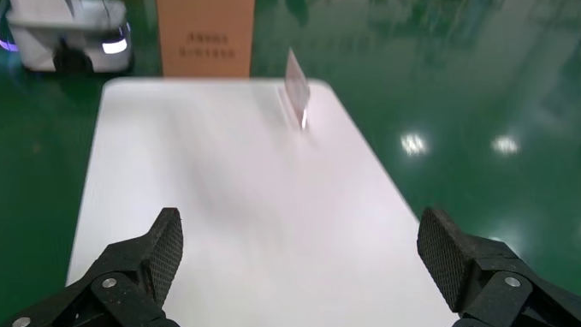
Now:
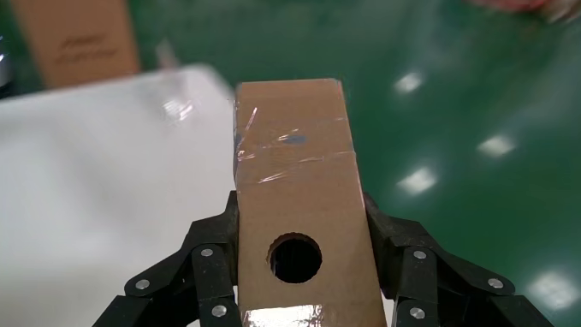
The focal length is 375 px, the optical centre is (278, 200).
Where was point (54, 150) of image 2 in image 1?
[163, 136]
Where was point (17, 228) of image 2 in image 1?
[111, 210]
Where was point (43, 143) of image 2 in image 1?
[154, 127]
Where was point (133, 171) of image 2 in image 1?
[239, 177]
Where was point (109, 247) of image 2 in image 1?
[200, 256]
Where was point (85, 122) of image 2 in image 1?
[199, 115]
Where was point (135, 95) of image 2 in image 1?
[253, 97]
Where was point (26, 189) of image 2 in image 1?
[128, 171]
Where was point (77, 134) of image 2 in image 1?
[189, 125]
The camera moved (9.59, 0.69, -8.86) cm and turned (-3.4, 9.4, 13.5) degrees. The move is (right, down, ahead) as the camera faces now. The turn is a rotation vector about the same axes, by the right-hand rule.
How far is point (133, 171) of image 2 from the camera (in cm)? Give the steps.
In image 1: (239, 177)
Lens distortion: small
Without the rotation = (239, 177) rotated by (3.4, -9.4, -13.5) degrees = (168, 171)
Shift in x = 168 − 133 = 35 px
Pixels from centre = 168 − 278 = -110 px
Depth = (focal length × move right − pixels from centre × move ahead) / shift = (375 × 9.59 − (-110) × (-8.86)) / 35 = (3596.25 − 974.6) / 35 = 2621.65 / 35 = 74.9 cm
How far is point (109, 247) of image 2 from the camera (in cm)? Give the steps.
In image 1: (200, 256)
Lens distortion: small
Without the rotation = (200, 256) rotated by (3.4, -9.4, -13.5) degrees = (148, 260)
Shift in x = 148 − 109 = 39 px
Pixels from centre = 148 − 278 = -130 px
Depth = (focal length × move right − pixels from centre × move ahead) / shift = (375 × 9.59 − (-130) × (-8.86)) / 39 = (3596.25 − 1151.8) / 39 = 2444.45 / 39 = 62.7 cm
